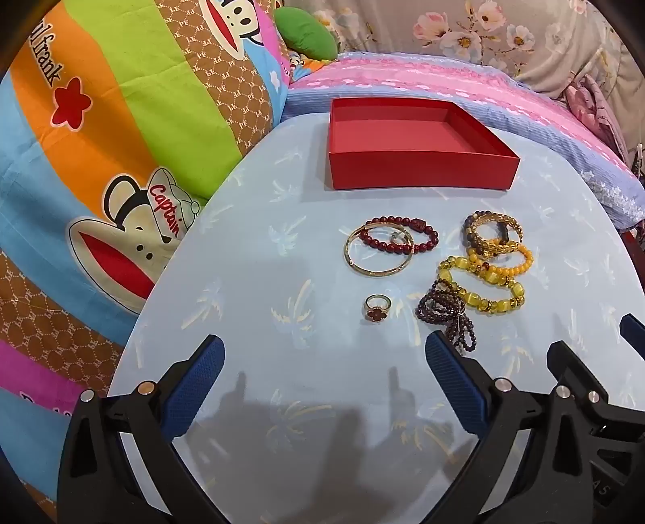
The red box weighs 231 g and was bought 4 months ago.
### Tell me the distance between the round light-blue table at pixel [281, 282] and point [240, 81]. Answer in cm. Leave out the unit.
37.3

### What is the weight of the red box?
231 g

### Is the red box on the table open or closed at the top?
The red box is open at the top.

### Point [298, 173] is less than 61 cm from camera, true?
Yes.

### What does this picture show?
Two black gripper arms reach over a pale blue table holding a red box, beaded bracelets, a bangle and a ring, with colourful printed fabrics around it.

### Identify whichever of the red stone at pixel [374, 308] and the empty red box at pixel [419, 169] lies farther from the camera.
empty red box

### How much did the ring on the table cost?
The photo can't tell us what the ring cost.

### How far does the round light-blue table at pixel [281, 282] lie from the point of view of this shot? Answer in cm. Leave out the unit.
21.2

